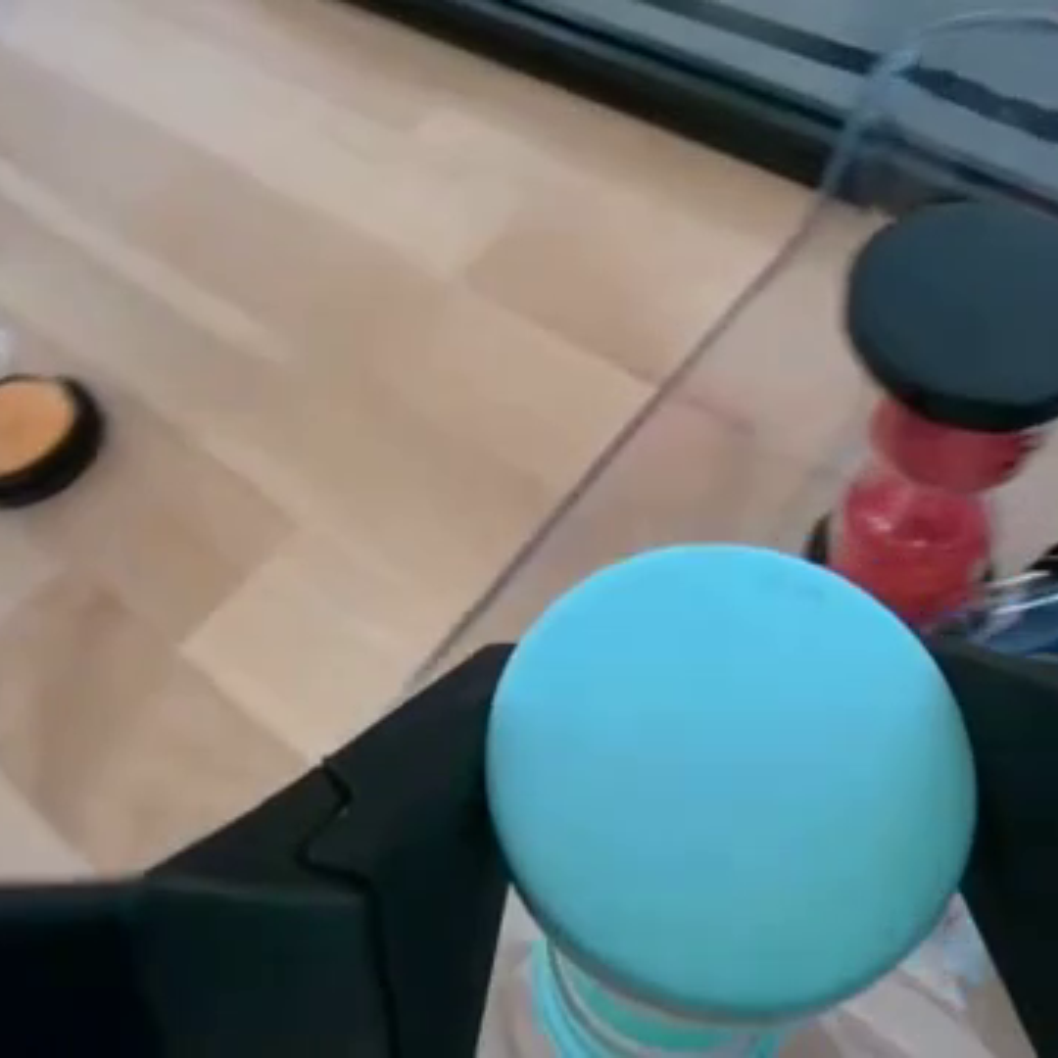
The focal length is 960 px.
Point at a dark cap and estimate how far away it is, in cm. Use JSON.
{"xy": [985, 298], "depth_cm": 15.6}
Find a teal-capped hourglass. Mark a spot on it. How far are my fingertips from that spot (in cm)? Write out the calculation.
Where the fingertips would meet: at (727, 688), depth ≈ 10.9 cm
Teal-capped hourglass: at (733, 794), depth ≈ 8.3 cm
Forward = object depth − fingertip depth = 8.3 − 10.9 = -2.6 cm
Right of the fingertips ≈ -0.2 cm
Down from the fingertips ≈ 0.5 cm
Distance = √(forward² + right² + down²) = √((-2.6)² + (-0.2)² + 0.5²) = 2.7 cm
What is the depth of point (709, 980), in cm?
7.5
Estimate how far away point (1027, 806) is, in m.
0.08
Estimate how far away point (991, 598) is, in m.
0.20
